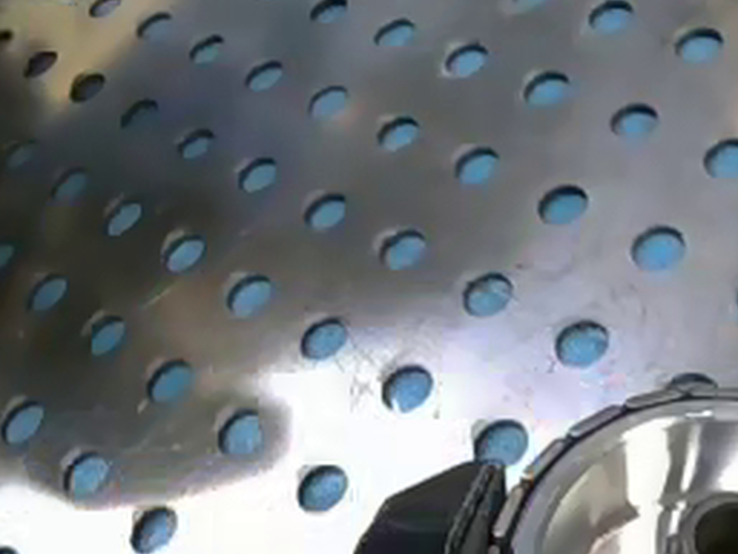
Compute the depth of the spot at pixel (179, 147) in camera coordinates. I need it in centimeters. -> The camera is 17.9 centimeters from the spot at pixel (179, 147).
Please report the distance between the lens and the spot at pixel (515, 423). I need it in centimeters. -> Close to 12.6 centimeters.
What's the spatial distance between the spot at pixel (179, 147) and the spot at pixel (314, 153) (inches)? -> Around 1.0 inches, point to point.
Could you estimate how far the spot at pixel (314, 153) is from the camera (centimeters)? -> I'd estimate 16.5 centimeters.
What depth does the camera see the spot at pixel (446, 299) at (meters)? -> Roughly 0.139 meters from the viewpoint.
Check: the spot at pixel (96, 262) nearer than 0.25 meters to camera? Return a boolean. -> true
